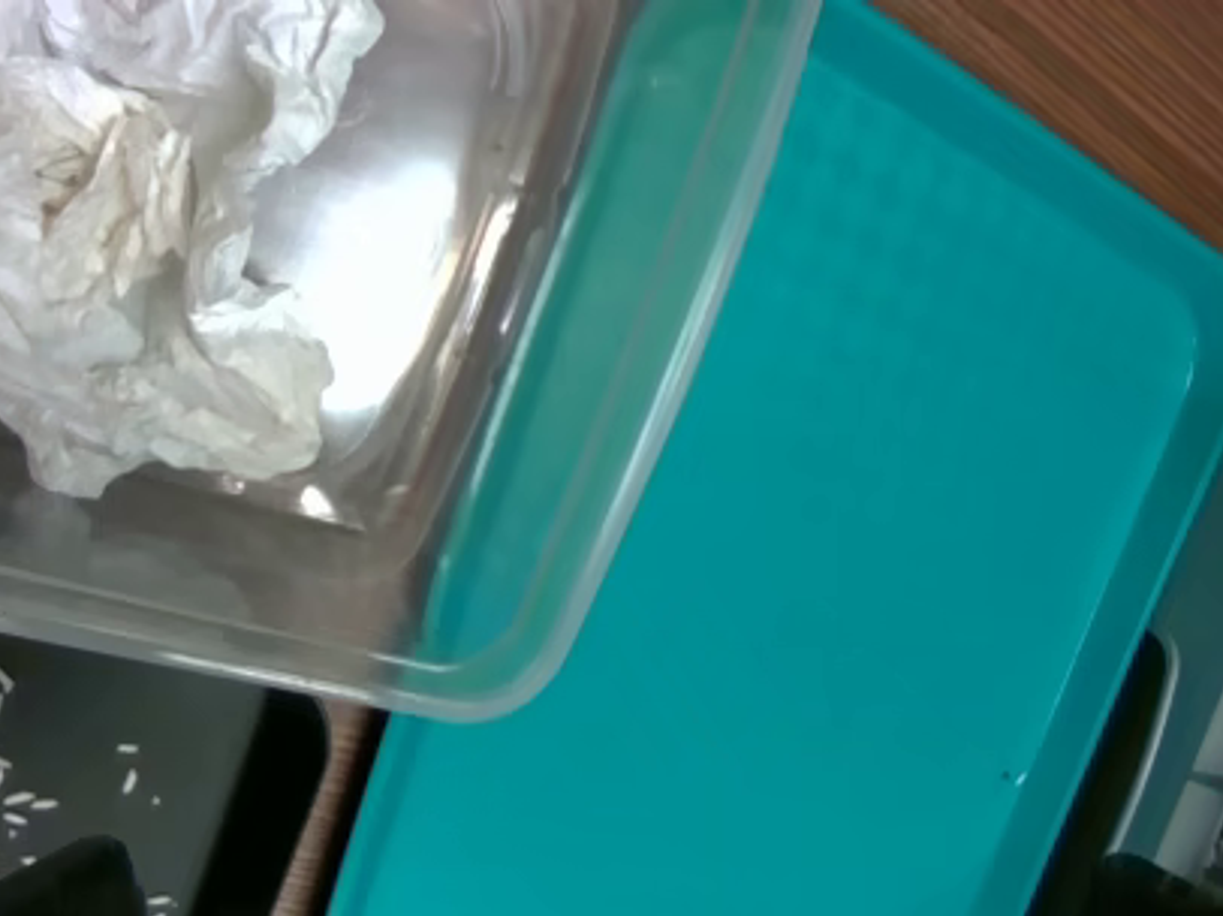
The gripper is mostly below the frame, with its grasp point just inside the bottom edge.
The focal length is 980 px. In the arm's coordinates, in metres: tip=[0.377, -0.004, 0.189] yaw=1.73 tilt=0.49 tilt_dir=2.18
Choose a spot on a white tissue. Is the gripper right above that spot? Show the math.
White tissue: at (76, 125)
Going straight down, the gripper lands at: (299, 505)
Gap right in the picture ≈ -0.042 m
Gap up in the picture ≈ 0.086 m
Picture right, in the arm's axes = (cos(yaw), sin(yaw)) = (cos(1.73), sin(1.73)) = (-0.159, 0.987)
Picture up, in the arm's axes = (-sin(yaw), cos(yaw)) = (-0.987, -0.159)
Move = gap right * picture right + gap up * picture up = -0.042 * (-0.159, 0.987) + 0.086 * (-0.987, -0.159) = (-0.078, -0.055) m
Goal = tip + move = (0.377, -0.004) + (-0.078, -0.055) = (0.299, -0.059) m
Length of the move = sqrt((-0.078)^2 + (-0.055)^2) = 0.095 m
Lined up (within 0.02 m)? 0.095 >= 0.02, so no
